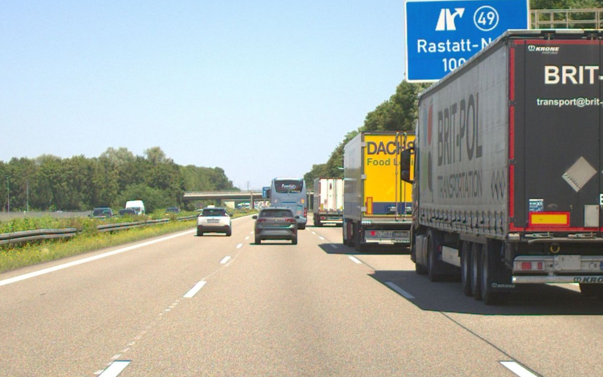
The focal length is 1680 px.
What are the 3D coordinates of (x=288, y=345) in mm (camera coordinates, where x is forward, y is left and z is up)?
(18628, 142, -1724)

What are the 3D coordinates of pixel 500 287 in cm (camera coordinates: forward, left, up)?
(2674, -315, -156)

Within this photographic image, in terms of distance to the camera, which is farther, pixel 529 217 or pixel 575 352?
pixel 529 217

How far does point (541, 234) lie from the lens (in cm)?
2225

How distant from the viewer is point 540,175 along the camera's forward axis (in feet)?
73.1

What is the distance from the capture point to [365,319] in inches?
909

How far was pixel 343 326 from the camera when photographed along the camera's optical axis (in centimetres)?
2141

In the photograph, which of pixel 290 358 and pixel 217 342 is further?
pixel 217 342

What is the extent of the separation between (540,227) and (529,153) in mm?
1139

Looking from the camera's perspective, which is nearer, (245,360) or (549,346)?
(245,360)

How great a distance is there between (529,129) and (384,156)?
99.5 ft

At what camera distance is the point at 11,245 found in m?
47.8

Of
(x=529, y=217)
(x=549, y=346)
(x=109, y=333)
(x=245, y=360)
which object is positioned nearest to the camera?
(x=245, y=360)

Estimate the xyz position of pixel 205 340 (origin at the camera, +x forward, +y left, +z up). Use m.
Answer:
(19.34, 1.10, -1.74)

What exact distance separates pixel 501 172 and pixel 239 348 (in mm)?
8662

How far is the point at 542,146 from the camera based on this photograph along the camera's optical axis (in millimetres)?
22006

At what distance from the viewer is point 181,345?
18392 mm

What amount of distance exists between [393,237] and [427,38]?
25.8 ft

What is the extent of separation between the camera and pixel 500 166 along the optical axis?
25.9 meters

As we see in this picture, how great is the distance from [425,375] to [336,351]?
2528mm

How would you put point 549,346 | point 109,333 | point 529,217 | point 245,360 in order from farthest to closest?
point 529,217, point 109,333, point 549,346, point 245,360

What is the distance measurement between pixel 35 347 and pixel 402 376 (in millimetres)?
4783

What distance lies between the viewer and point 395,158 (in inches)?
2105
